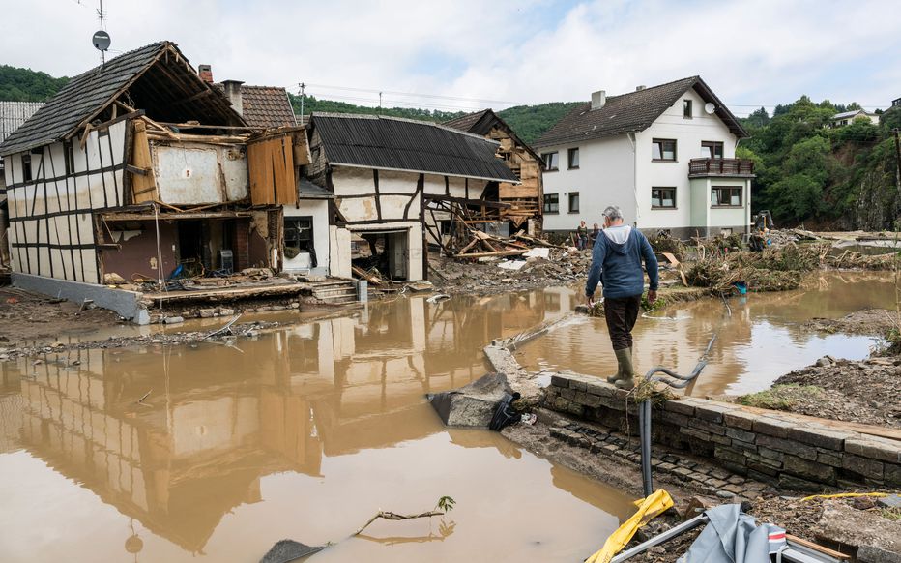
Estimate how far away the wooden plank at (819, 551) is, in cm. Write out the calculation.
Edge pixels: (786, 540), (848, 562)
Real size ≈ 38.8 cm
Apparent size = √((848 - 786)² + (562 - 540)²) = 66 px
Focal length ≈ 620 px
Depth = focal length · real size / apparent size = 620 · 38.8 / 66 = 364.5 cm
